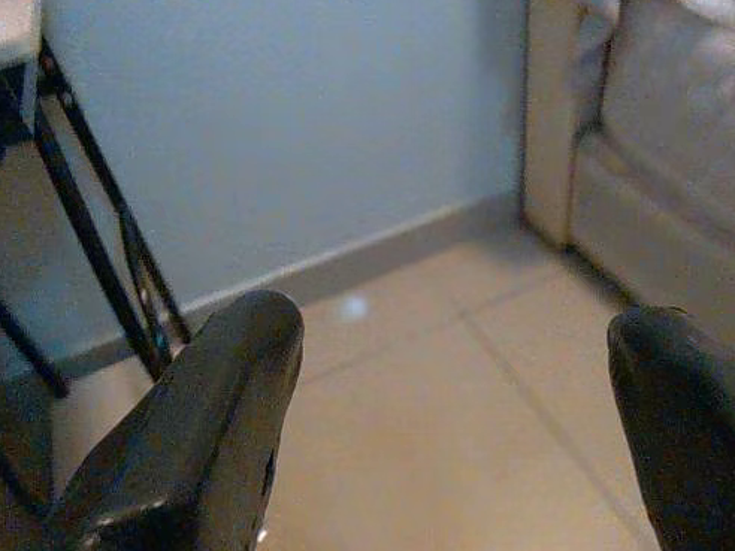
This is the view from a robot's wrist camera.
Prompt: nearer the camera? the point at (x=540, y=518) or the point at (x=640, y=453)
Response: point at (x=640, y=453)

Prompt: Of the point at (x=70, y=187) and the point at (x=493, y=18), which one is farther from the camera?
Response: point at (x=493, y=18)

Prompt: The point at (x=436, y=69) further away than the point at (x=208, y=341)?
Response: Yep.

